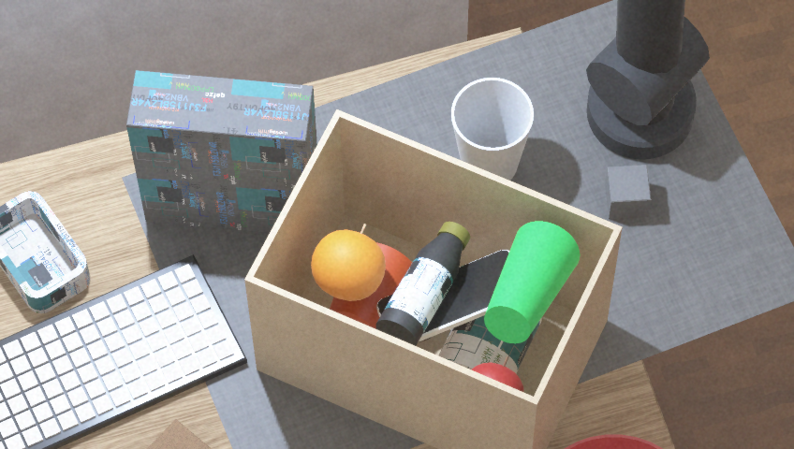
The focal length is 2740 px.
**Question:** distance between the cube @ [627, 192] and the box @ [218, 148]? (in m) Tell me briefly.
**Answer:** About 0.43 m.

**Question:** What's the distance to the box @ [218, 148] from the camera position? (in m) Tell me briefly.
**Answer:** About 2.67 m.

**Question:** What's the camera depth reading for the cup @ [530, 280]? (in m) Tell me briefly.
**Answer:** Close to 2.55 m.

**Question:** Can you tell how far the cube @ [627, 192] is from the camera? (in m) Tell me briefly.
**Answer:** Somewhere near 2.81 m.

